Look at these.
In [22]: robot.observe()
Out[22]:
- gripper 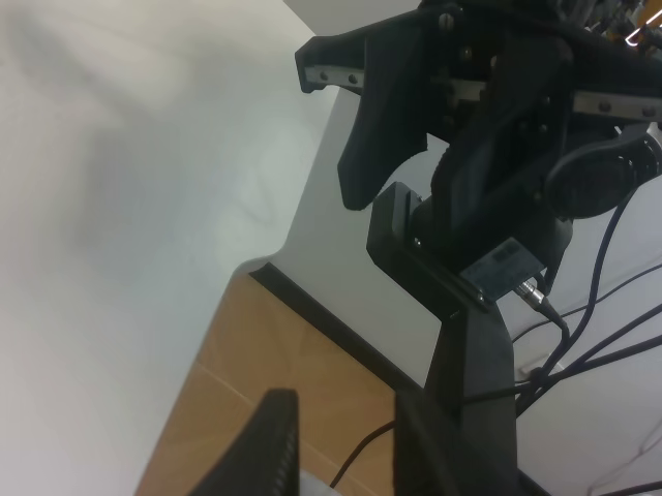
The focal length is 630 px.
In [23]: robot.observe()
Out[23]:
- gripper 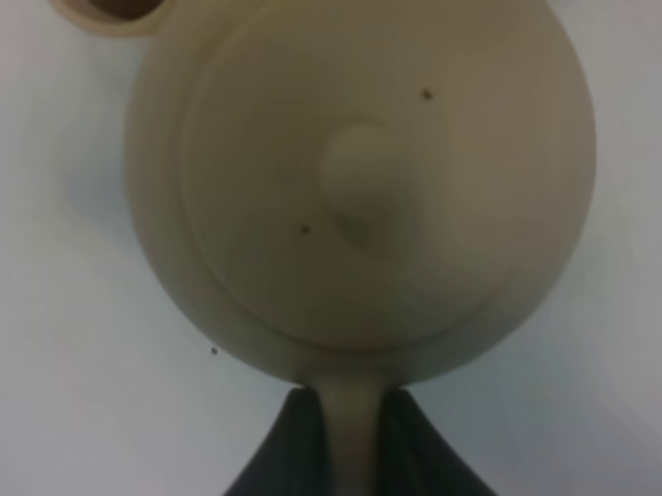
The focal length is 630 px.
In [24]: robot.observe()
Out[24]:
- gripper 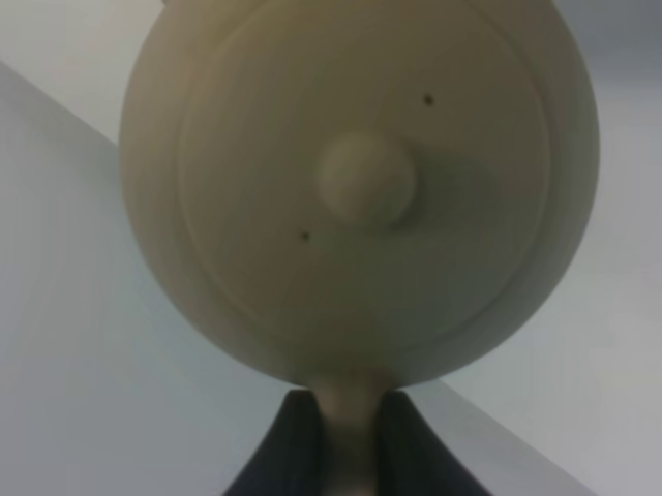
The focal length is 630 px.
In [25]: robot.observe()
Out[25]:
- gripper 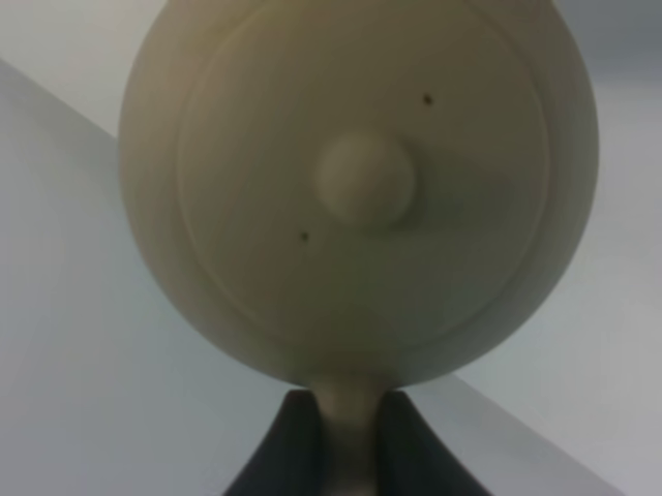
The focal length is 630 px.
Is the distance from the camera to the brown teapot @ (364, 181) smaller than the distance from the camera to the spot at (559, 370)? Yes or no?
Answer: yes
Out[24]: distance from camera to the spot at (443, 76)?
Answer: 9.5 centimeters
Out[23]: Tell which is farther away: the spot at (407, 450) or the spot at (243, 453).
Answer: the spot at (243, 453)
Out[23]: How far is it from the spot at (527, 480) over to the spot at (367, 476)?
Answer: 14.8 centimeters
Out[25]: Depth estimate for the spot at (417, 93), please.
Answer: 9.5 centimeters
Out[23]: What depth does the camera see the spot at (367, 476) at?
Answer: 10.6 centimeters
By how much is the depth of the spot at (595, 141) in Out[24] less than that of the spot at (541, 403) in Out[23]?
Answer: 10.9 centimeters
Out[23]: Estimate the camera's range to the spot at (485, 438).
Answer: 22.8 centimeters
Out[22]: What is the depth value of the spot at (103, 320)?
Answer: 27.4 centimeters
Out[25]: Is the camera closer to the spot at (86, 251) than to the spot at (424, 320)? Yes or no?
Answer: no
